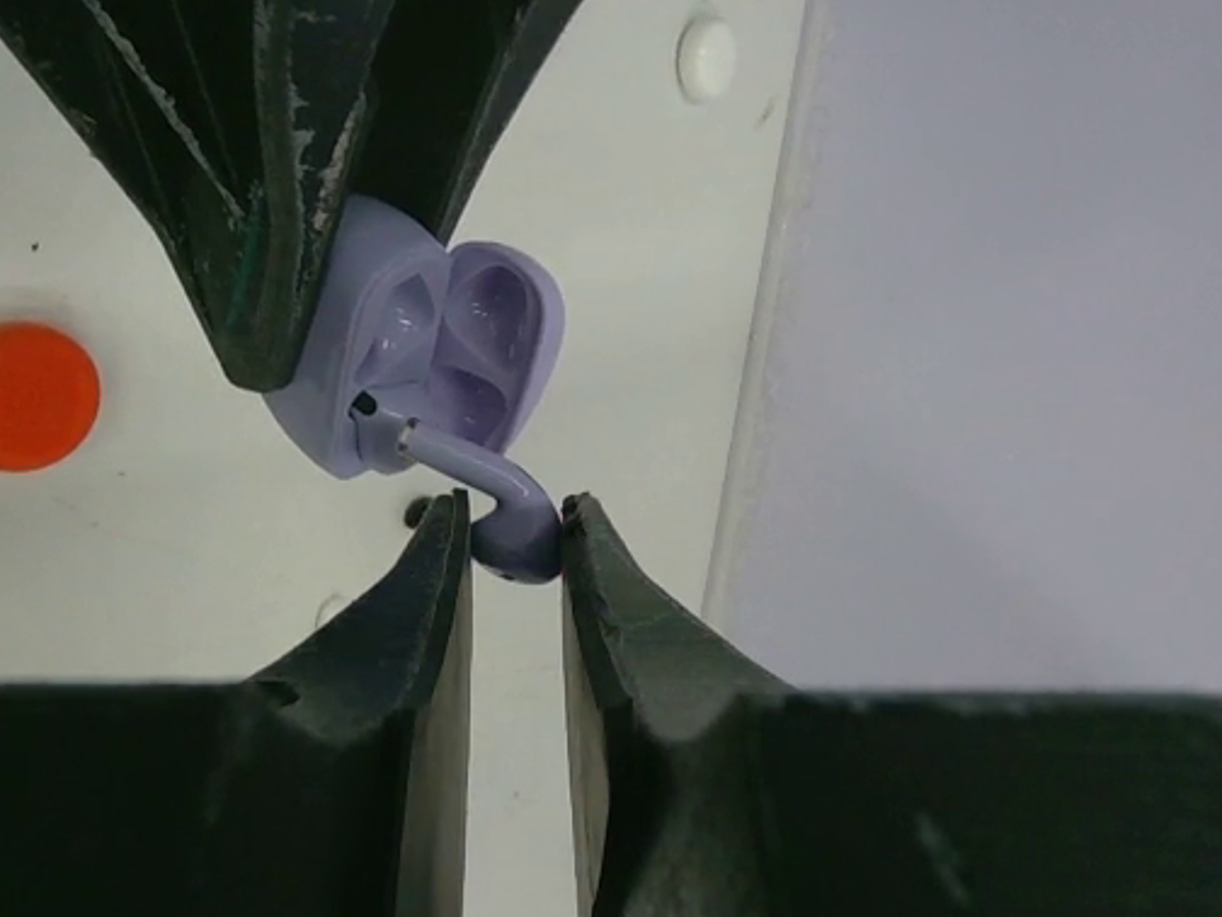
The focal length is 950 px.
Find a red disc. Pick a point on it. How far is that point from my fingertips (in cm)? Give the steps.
Where the fingertips would meet: pixel (521, 513), depth: about 14.9 cm
Red disc: pixel (18, 396), depth: about 29.7 cm
Ahead = object depth - fingertip depth = 29.7 - 14.9 = 14.8 cm
Right of the fingertips: about -16.1 cm
Down from the fingertips: about -2.0 cm
Total distance = sqrt(ahead^2 + right^2 + down^2) = sqrt(14.8^2 + (-16.1)^2 + (-2.0)^2) = 22.0 cm
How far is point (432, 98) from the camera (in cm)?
13.5
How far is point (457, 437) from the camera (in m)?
0.148
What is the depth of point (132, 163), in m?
0.136
